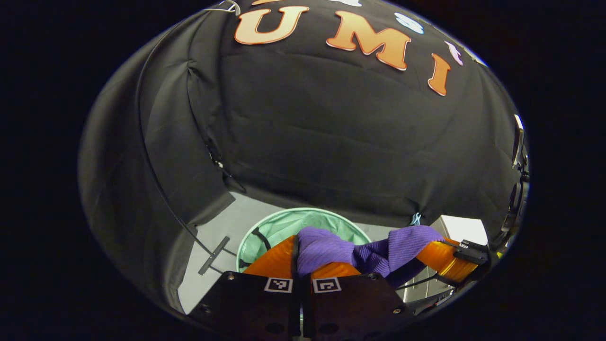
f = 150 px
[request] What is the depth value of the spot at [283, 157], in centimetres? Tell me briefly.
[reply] The depth is 72.4 centimetres.
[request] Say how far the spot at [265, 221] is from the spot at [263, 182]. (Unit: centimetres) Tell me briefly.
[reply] About 56.3 centimetres, straight-line.
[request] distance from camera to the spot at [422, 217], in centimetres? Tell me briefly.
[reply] 66.1 centimetres, roughly.
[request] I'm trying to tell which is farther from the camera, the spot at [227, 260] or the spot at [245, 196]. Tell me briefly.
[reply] The spot at [245, 196], I'd say.
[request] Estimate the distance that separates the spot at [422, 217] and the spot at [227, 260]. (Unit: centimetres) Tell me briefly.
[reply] 105.8 centimetres
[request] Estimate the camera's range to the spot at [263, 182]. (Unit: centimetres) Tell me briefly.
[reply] Looks like 84.1 centimetres.
